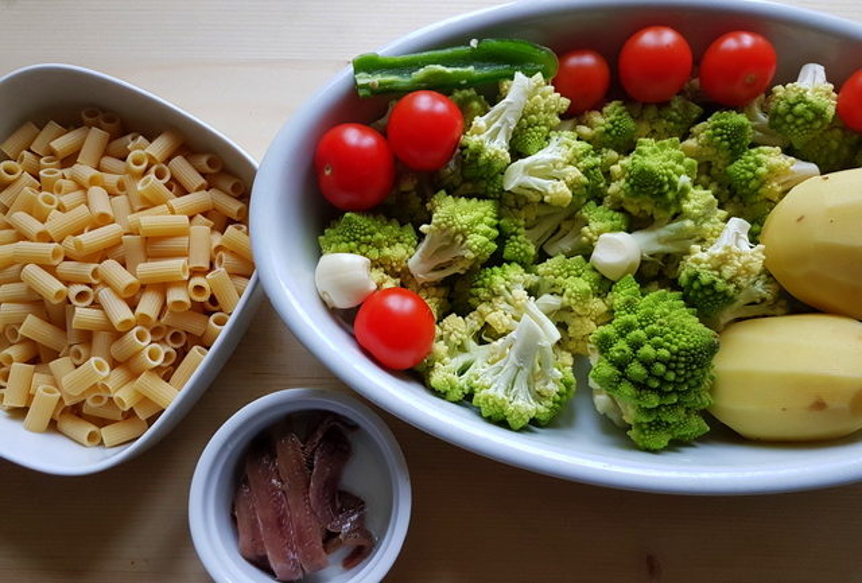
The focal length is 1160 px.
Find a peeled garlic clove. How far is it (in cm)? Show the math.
Location: (344, 279)
Edges: (314, 275), (376, 284)
Apparent span = √((376 − 314)² + (284 − 275)²) = 63 px
Physical span ≈ 2.3 cm
Depth = focal length × physical span ÷ apparent span = 1160 × 2.3 ÷ 63 = 42.3 cm
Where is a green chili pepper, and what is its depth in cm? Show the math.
Location: (453, 66)
Edges: (353, 74), (555, 55)
Apparent span = √((555 − 353)² + (74 − 55)²) = 203 px
Physical span ≈ 7.7 cm
Depth = focal length × physical span ÷ apparent span = 1160 × 7.7 ÷ 203 = 44.0 cm
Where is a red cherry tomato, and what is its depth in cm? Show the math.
Location: (354, 167)
Edges: (340, 124), (367, 208)
Apparent span = √((367 − 340)² + (208 − 124)²) = 88 px
Physical span ≈ 3.3 cm
Depth = focal length × physical span ÷ apparent span = 1160 × 3.3 ÷ 88 = 43.5 cm
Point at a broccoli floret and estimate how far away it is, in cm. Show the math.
Location: (652, 366)
Edges: (631, 276), (666, 446)
Apparent span = √((666 − 631)² + (446 − 276)²) = 174 px
Physical span ≈ 6.4 cm
Depth = focal length × physical span ÷ apparent span = 1160 × 6.4 ÷ 174 = 42.7 cm
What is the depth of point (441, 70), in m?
0.439
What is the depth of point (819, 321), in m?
0.440
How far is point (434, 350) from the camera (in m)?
0.440
